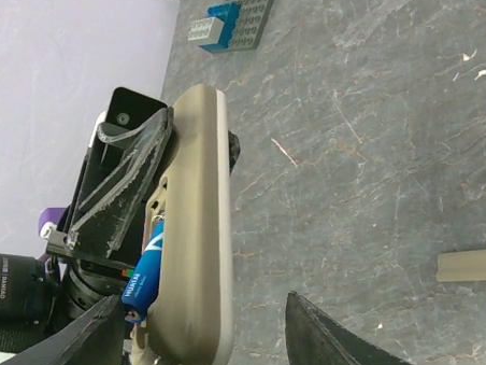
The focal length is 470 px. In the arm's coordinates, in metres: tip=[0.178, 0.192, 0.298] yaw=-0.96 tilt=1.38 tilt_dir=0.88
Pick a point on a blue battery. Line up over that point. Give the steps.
Blue battery: pixel (139, 294)
Going straight down, the gripper lands at: (204, 305)
Offset right in the image ~ -0.018 m
Offset up in the image ~ 0.005 m
Image right, in the arm's axes = (cos(yaw), sin(yaw)) = (cos(-0.96), sin(-0.96)) = (0.574, -0.819)
Image up, in the arm's axes = (-sin(yaw), cos(yaw)) = (0.819, 0.574)
Move = offset right * image right + offset up * image up = -0.018 * (0.574, -0.819) + 0.005 * (0.819, 0.574) = (-0.006, 0.018) m
Target = tip + move = (0.178, 0.192) + (-0.006, 0.018) = (0.172, 0.210) m
Distance to move = sqrt((-0.006)**2 + 0.018**2) = 0.019 m
Lined up already (within 0.02 m)? 0.019 < 0.02, so yes
